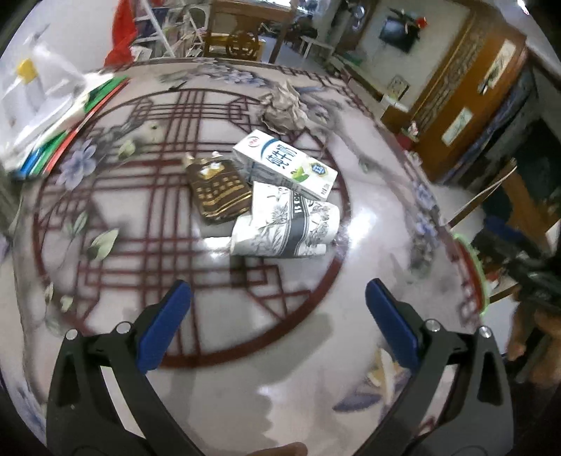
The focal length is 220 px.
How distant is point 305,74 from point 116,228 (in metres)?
0.618

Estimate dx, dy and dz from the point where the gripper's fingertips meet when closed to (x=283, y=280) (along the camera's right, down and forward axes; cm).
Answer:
(0.4, 2.0, 6.3)

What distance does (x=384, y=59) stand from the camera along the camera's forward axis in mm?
2273

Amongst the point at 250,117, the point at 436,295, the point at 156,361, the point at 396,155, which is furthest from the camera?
the point at 396,155

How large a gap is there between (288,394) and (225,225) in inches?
6.61

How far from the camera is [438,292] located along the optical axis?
23.4 centimetres

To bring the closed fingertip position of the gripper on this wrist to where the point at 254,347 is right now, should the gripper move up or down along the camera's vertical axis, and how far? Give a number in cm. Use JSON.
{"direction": "down", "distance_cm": 6.9}

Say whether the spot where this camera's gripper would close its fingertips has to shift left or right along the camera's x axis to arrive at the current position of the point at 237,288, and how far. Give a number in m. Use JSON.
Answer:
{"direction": "left", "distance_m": 0.035}

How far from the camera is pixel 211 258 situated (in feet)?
0.608

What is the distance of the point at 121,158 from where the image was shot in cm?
21.3

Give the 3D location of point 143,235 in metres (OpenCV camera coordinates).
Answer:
(-0.128, 0.014, 0.176)

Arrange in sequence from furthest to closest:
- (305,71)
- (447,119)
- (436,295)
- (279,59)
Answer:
(279,59), (447,119), (305,71), (436,295)

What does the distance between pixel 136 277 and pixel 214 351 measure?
0.091m

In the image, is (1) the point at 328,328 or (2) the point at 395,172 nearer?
(1) the point at 328,328

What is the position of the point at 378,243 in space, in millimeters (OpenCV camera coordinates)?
(124, 29, 249)

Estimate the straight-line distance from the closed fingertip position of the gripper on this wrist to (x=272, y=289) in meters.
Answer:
0.061

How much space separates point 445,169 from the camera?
186.0cm

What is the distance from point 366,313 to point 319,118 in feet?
1.146

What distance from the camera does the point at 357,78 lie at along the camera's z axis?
2447mm

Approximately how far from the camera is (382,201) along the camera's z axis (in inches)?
11.65

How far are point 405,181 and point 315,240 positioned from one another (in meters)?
0.292

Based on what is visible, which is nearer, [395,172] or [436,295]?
[436,295]

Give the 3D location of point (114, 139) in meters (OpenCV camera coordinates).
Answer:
(-0.234, -0.116, 0.226)

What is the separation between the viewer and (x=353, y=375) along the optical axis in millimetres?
155

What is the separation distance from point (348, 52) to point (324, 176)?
160.92 inches

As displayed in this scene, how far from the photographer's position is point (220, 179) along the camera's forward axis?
0.661 feet

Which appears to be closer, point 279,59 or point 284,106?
point 284,106
